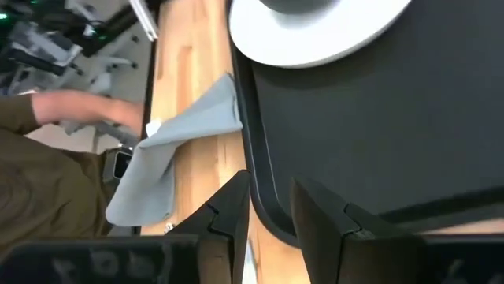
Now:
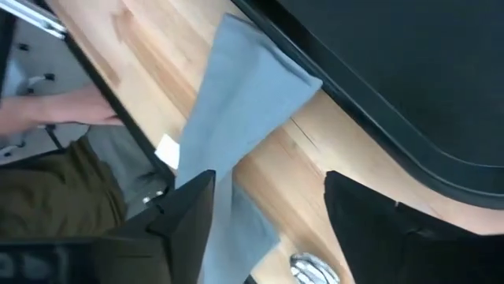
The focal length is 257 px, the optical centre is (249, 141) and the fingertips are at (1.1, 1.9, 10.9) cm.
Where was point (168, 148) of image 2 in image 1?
[154, 124]
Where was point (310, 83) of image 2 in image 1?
[236, 123]
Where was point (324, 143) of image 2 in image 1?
[231, 167]
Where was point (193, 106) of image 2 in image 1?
[183, 109]
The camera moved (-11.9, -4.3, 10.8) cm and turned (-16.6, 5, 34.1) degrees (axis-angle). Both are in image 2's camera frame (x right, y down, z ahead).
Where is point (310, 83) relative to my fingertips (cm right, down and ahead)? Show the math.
In image 1: (236, 123)
Lens distortion: small
Corrected for the turn = (236, 123) rotated by (16.6, -5, -34.1) degrees = (182, 67)
Parallax in x = 182 - 310 = -128 px
Pixels from centre = 182 - 249 = -67 px
Depth = (focal length × move right - pixels from centre × move ahead) / parallax = (257 × (-11.9) - (-67) × 10.8) / (-128) = (-3058.3 - (-723.6)) / (-128) = -2334.7 / (-128) = 18.2 cm
Right of the camera = (x - centre x) × depth / focal length = (310 - 249) × 18.2 / 257 = 4.3 cm
Down from the camera = (y - centre y) × depth / focal length = (83 - 141) × 18.2 / 257 = -4.1 cm
From the fingertips = (right, down, depth) - fingertips = (4.3, -4.1, 18.2) - (1.1, 1.9, 10.9) = (3.2, -6.0, 7.3) cm
Is that point where the fingertips would close? no
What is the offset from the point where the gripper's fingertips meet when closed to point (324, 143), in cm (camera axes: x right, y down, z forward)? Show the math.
In image 1: (231, 167)
Lens distortion: small
Corrected for the turn = (231, 167) rotated by (16.6, -5, -34.1) degrees = (205, 109)
Parallax in x = 205 - 324 = -119 px
Pixels from centre = 205 - 249 = -44 px
Depth = (focal length × move right - pixels from centre × move ahead) / parallax = (257 × (-11.9) - (-44) × 10.8) / (-119) = (-3058.3 - (-475.2)) / (-119) = -2583.1 / (-119) = 21.7 cm
Right of the camera = (x - centre x) × depth / focal length = (324 - 249) × 21.7 / 257 = 6.3 cm
Down from the camera = (y - centre y) × depth / focal length = (143 - 141) × 21.7 / 257 = 0.2 cm
From the fingertips = (right, down, depth) - fingertips = (6.3, 0.2, 21.7) - (1.1, 1.9, 10.9) = (5.2, -1.7, 10.8) cm
Is that point where the fingertips would close? no
